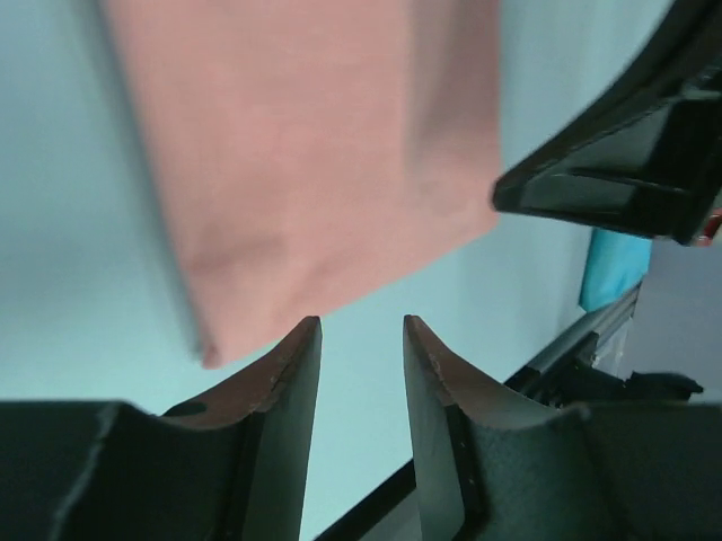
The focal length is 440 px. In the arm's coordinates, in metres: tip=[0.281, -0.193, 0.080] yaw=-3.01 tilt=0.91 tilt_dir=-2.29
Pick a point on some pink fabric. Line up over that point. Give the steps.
Pink fabric: pixel (322, 132)
Where the gripper would land: (261, 277)
Gap right in the picture: about 0.034 m
Gap up in the picture: about 0.059 m
Picture right, in the arm's axes = (cos(yaw), sin(yaw)) = (cos(-3.01), sin(-3.01)) = (-0.991, -0.131)
Picture up, in the arm's axes = (-sin(yaw), cos(yaw)) = (0.131, -0.991)
Move = gap right * picture right + gap up * picture up = 0.034 * (-0.991, -0.131) + 0.059 * (0.131, -0.991) = (-0.026, -0.063) m
Goal = tip + move = (0.281, -0.193) + (-0.026, -0.063) = (0.255, -0.256) m
Length of the move = sqrt((-0.026)^2 + (-0.063)^2) = 0.068 m
Lined up to begin with (within 0.02 m)? 0.068 >= 0.02, so no
